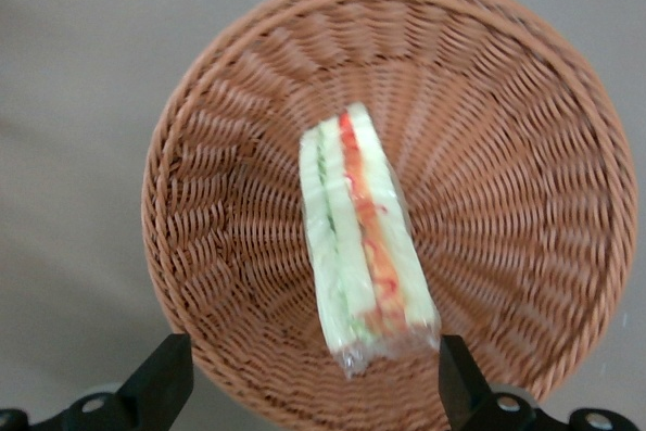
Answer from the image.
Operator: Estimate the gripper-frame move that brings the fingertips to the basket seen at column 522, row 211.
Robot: 13 cm right, 3 cm up, 12 cm forward
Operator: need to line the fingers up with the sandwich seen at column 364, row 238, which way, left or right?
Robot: right
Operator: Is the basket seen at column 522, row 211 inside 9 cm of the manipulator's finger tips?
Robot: no
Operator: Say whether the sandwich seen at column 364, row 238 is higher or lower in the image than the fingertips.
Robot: higher
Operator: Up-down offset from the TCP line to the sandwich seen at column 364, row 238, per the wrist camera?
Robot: 3 cm up
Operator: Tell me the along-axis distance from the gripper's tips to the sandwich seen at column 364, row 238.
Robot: 4 cm
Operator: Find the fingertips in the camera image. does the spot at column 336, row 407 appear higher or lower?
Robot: lower
